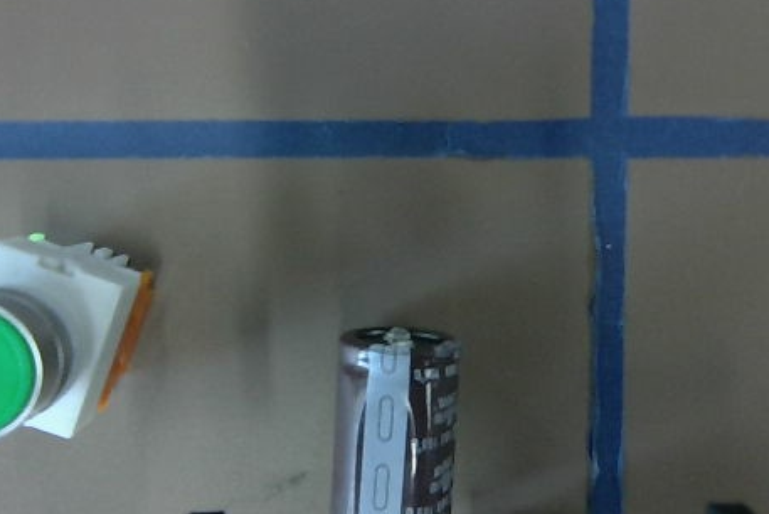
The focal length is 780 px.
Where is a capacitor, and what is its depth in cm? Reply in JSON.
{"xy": [399, 371], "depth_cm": 17.8}
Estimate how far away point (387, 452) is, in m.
0.180
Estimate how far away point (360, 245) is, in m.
0.205
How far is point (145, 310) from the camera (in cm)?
20.1
